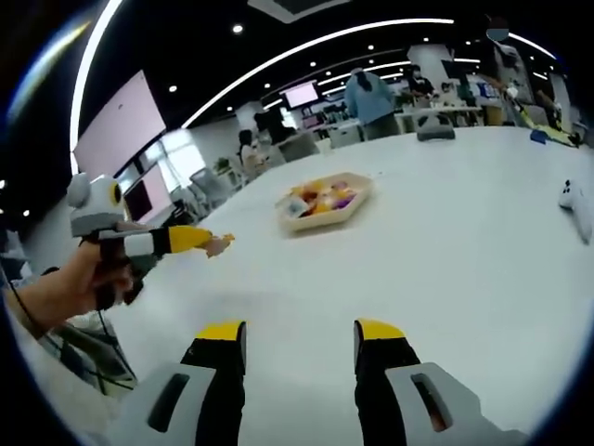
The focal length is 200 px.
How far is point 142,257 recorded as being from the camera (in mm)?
150

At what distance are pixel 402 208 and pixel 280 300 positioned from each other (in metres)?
0.238

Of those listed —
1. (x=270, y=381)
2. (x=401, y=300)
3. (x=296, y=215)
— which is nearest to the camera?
(x=270, y=381)

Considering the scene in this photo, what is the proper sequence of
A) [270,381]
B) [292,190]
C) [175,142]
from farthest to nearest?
1. [175,142]
2. [292,190]
3. [270,381]

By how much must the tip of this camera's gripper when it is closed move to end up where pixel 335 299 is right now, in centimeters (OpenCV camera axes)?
(2.6, 2.0, 7.4)

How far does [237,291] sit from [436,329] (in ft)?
0.867

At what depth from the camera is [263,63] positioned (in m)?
2.797

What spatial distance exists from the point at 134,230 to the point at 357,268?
259 millimetres

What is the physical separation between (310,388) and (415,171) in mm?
472

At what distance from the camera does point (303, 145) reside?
6.765 feet

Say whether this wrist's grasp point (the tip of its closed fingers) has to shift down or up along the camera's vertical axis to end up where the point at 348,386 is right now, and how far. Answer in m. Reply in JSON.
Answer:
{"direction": "down", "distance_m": 0.068}

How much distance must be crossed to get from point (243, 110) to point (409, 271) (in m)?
5.972

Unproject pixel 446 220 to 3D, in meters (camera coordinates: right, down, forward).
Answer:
(0.209, -0.014, 0.224)

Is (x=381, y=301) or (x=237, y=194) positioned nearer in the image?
(x=381, y=301)

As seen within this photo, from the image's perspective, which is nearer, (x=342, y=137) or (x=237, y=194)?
(x=237, y=194)

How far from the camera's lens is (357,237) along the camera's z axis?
281 mm

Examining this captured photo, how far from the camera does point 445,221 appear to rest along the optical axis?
22.4cm

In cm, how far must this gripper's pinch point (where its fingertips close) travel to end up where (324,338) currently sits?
6.2

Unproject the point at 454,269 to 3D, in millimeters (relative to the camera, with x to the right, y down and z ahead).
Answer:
(164, 42, 159)

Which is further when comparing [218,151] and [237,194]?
[218,151]

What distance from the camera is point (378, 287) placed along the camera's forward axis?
0.628 ft

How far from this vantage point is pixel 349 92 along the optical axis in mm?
1792

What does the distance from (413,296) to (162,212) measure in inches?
37.06

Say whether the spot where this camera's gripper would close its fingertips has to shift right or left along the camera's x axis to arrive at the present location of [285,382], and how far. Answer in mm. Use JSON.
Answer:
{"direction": "left", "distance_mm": 25}

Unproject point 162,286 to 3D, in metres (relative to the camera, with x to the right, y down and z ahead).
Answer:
(-0.349, 0.143, 0.394)

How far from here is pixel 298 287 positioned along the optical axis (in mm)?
240

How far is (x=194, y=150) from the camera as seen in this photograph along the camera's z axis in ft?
13.912
